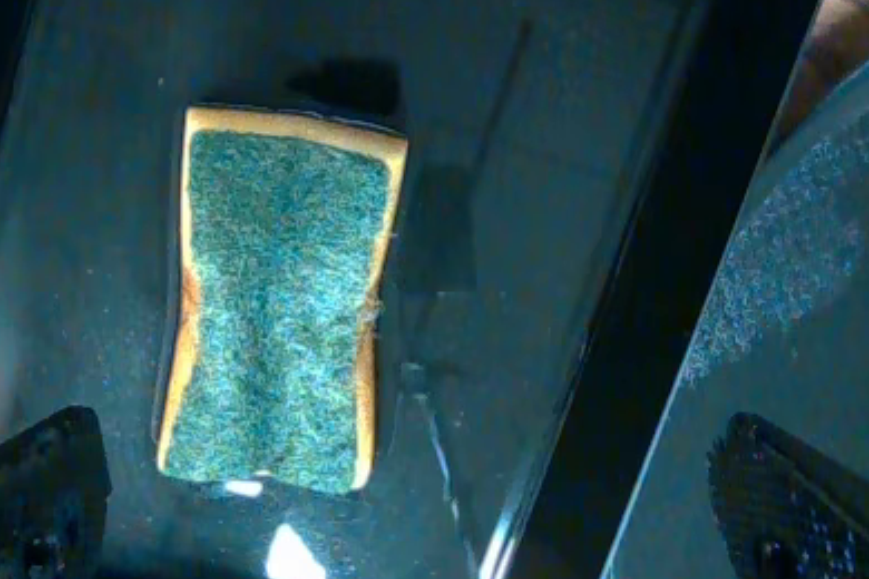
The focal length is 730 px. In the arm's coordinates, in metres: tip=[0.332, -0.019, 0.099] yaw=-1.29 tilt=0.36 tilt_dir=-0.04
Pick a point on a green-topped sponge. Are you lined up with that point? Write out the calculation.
Green-topped sponge: pixel (288, 192)
Where the gripper would land: (368, 294)
Offset right in the picture ≈ -0.019 m
Offset up in the picture ≈ 0.025 m
Picture right, in the arm's axes = (cos(yaw), sin(yaw)) = (cos(-1.29), sin(-1.29)) = (0.277, -0.961)
Picture up, in the arm's axes = (-sin(yaw), cos(yaw)) = (0.961, 0.277)
Move = offset right * picture right + offset up * picture up = -0.019 * (0.277, -0.961) + 0.025 * (0.961, 0.277) = (0.019, 0.025) m
New position = tip + move = (0.332, -0.019) + (0.019, 0.025) = (0.351, 0.006) m
Length of the move = sqrt(0.019^2 + 0.025^2) = 0.031 m
Lined up (within 0.02 m)? 0.031 >= 0.02, so no
